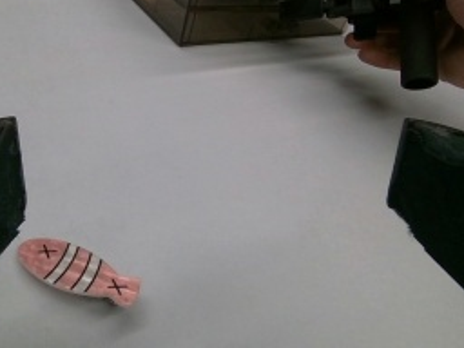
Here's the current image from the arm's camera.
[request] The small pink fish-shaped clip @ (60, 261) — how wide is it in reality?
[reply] 0.019 metres
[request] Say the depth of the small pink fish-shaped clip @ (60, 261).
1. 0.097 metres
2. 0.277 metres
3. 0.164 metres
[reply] 3
